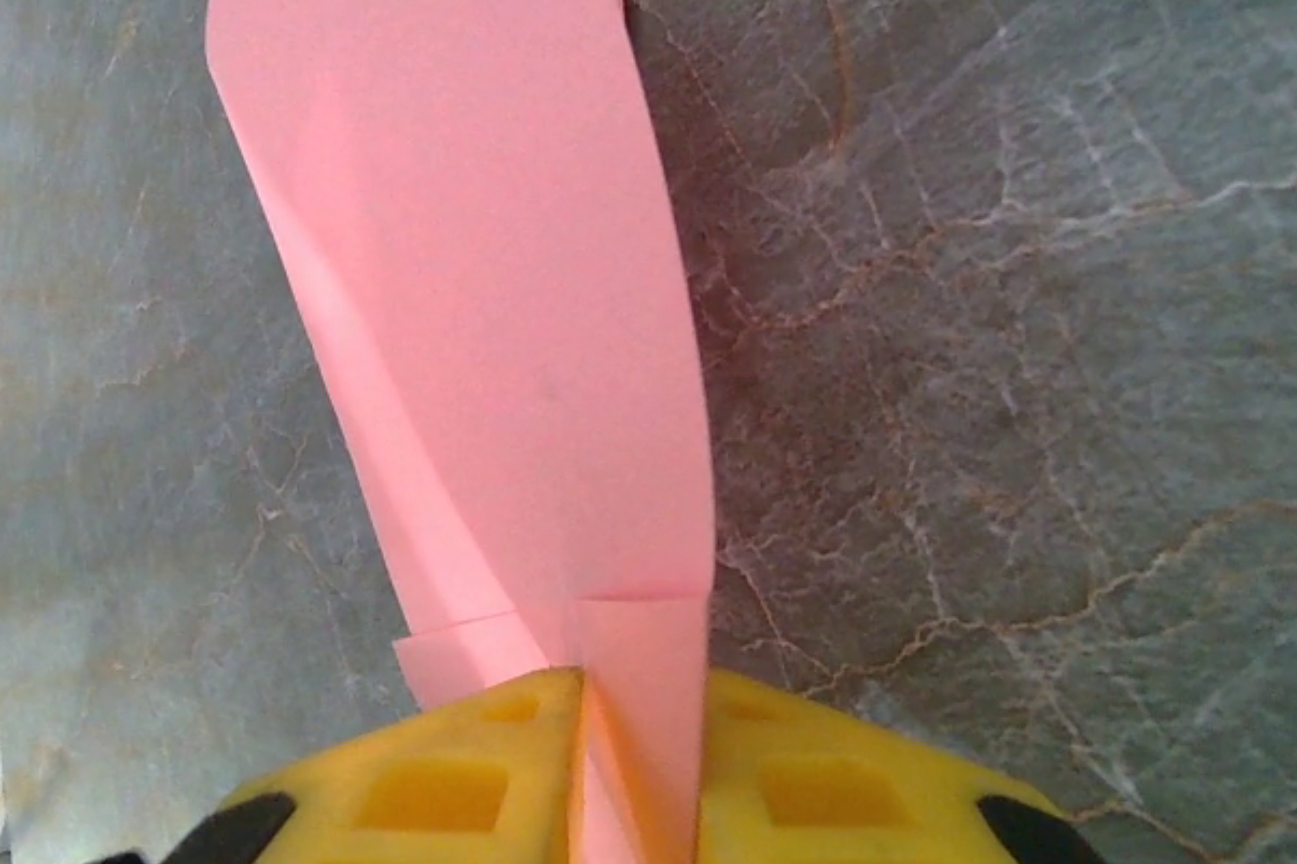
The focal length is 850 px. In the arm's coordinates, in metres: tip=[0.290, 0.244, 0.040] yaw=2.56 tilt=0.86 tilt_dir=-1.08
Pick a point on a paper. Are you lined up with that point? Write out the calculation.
Paper: at (419, 50)
Going straight down, the gripper lands at: (634, 706)
Offset right in the image ≈ -0.069 m
Offset up in the image ≈ 0.090 m
Image right, in the arm's axes = (cos(yaw), sin(yaw)) = (cos(2.56), sin(2.56)) = (-0.836, 0.549)
Image up, in the arm's axes = (-sin(yaw), cos(yaw)) = (-0.549, -0.836)
Move = offset right × image right + offset up × image up = -0.069 × (-0.836, 0.549) + 0.090 × (-0.549, -0.836) = (0.008, -0.113) m
Goal = tip + move = (0.290, 0.244) + (0.008, -0.113) = (0.298, 0.131) m
Distance to move = √(0.008² + (-0.113)²) = 0.113 m
Lined up (within 0.02 m)? 0.113 ≥ 0.02, so no
